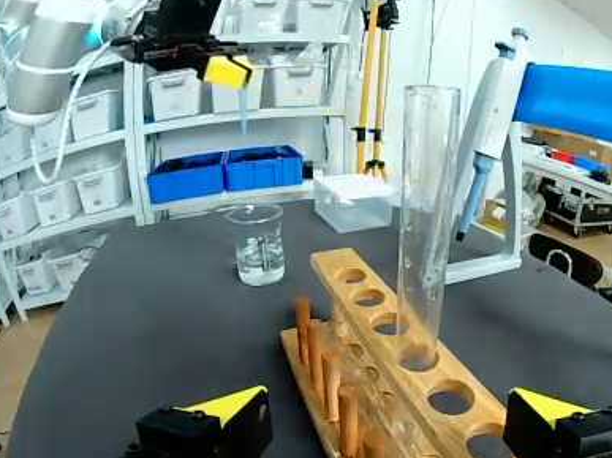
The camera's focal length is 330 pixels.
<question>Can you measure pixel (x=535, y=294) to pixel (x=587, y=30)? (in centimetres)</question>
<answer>449.9</answer>
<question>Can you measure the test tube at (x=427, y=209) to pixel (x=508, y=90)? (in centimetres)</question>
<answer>22.9</answer>
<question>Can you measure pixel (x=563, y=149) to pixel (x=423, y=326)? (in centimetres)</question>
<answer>336.4</answer>
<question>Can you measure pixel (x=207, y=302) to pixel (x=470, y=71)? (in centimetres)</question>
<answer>291.7</answer>
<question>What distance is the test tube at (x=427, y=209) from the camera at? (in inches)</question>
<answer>4.6</answer>
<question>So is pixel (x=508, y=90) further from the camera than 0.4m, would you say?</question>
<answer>no</answer>
